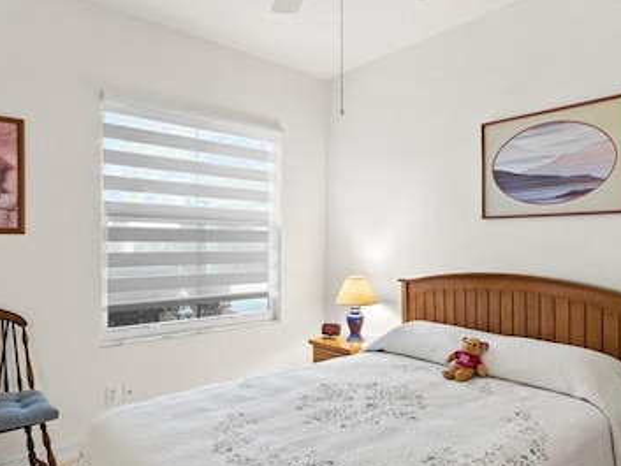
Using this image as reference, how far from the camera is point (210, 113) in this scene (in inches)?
134

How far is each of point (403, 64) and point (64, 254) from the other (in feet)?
8.27

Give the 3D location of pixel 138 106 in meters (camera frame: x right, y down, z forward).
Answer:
(-1.05, -0.78, 3.13)

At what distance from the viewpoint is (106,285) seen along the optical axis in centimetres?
305

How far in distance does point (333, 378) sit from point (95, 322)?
157 centimetres

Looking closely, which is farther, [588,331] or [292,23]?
[292,23]

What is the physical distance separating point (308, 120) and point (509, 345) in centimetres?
248

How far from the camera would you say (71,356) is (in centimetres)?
289

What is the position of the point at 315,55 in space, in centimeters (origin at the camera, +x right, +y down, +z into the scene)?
(7, -131, 360)

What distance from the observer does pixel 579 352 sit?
2.02m

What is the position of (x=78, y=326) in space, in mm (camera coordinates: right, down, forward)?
(-1340, 557, 2920)

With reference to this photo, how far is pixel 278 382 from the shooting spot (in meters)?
2.21

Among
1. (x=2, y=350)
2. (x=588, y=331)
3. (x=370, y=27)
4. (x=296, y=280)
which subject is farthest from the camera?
(x=296, y=280)

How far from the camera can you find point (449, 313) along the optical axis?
115 inches

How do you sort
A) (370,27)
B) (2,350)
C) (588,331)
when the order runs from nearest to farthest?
(588,331)
(2,350)
(370,27)

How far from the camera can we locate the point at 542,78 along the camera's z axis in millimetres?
2583

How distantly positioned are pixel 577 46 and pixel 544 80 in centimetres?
22

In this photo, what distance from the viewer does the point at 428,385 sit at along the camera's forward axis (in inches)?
83.9

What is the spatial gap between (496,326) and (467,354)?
0.46 meters

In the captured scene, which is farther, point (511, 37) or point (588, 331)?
point (511, 37)

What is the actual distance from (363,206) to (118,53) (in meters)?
1.91

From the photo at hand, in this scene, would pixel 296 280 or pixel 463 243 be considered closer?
pixel 463 243

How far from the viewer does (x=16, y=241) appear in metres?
2.75
